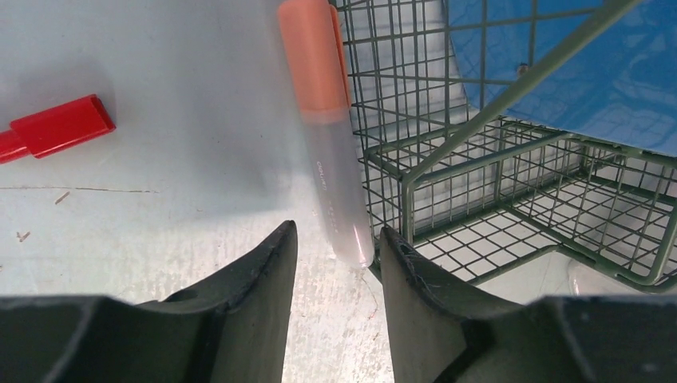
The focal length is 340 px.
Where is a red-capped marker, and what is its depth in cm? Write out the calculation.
Location: (50, 131)
Edge pixels: (46, 110), (59, 150)
Apparent span = √((59 − 46)² + (150 − 110)²) = 42 px
Actual span ≈ 1.3 cm
Depth = focal length × actual span / apparent span = 340 × 1.3 / 42 = 10.5 cm
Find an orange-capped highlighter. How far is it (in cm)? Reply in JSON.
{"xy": [309, 17], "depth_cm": 12.2}
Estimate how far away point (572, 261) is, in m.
0.28
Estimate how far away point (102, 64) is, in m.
0.12
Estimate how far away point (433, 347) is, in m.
0.06
